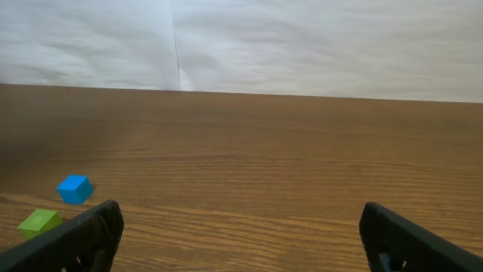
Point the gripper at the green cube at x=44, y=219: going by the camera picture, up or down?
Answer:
down
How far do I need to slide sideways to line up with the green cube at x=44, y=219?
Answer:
22.0 centimetres to the left
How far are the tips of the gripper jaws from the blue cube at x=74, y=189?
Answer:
30.7 centimetres
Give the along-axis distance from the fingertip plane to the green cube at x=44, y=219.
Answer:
12.0 centimetres
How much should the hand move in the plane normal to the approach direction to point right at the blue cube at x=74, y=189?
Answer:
21.7 centimetres to the left, 13.3 centimetres down
